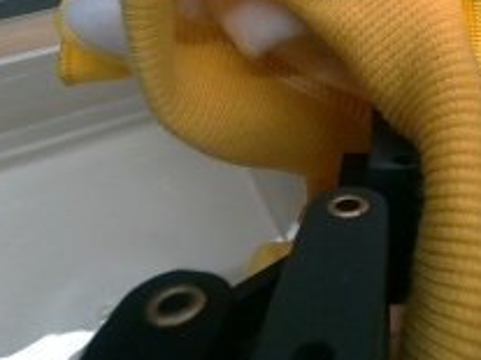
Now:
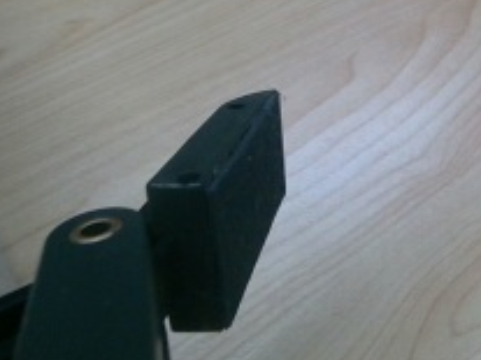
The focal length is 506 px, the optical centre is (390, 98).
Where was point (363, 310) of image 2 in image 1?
out of view
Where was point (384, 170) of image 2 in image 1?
out of view
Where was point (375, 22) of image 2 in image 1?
out of view
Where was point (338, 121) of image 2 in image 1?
out of view
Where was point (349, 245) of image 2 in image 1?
out of view
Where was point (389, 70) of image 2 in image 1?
out of view
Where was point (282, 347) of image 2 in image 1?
out of view
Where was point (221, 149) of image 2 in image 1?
on the gripper
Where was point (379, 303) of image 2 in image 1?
out of view
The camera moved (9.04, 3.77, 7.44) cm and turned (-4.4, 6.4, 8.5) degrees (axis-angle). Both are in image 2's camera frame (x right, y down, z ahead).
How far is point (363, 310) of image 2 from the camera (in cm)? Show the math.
Match in image 1: out of view, so can't triangulate
Estimated depth: about 18.9 cm
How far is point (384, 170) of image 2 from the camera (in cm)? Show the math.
Match in image 1: out of view, so can't triangulate
Estimated depth: about 22.6 cm
